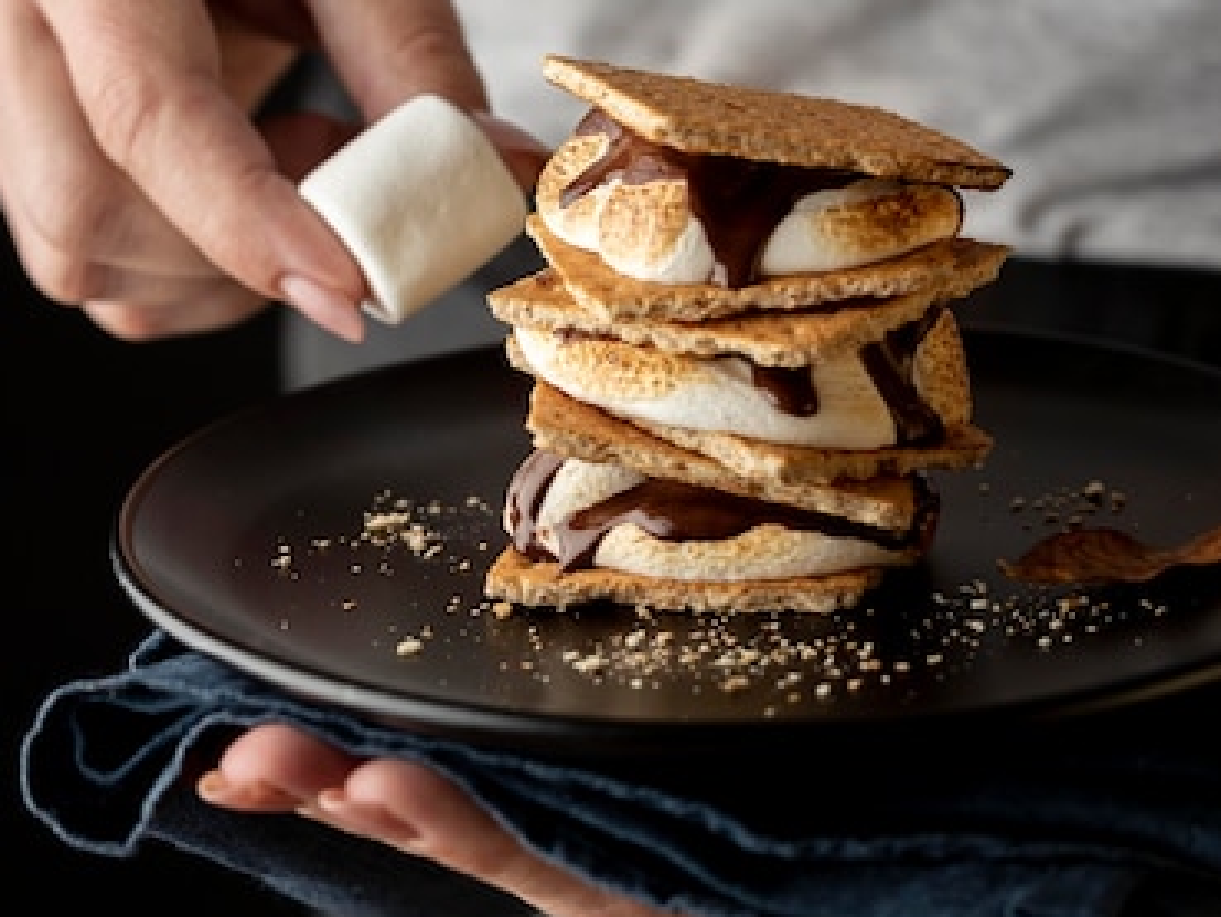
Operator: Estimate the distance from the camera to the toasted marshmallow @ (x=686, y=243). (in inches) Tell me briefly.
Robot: Roughly 21.2 inches from the viewpoint.
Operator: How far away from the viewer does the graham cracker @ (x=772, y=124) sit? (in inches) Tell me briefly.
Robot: Looks like 21.2 inches.
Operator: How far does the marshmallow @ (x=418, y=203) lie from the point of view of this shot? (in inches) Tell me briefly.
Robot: Somewhere near 22.8 inches.
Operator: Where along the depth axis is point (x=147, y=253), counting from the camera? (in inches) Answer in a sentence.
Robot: The depth is 24.7 inches.
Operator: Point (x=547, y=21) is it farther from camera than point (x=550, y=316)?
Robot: Yes
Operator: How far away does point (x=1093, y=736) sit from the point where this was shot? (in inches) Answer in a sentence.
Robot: The camera is 19.8 inches from point (x=1093, y=736).
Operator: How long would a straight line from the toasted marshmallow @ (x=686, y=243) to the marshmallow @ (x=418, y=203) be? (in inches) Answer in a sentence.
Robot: They're about 2.2 inches apart.
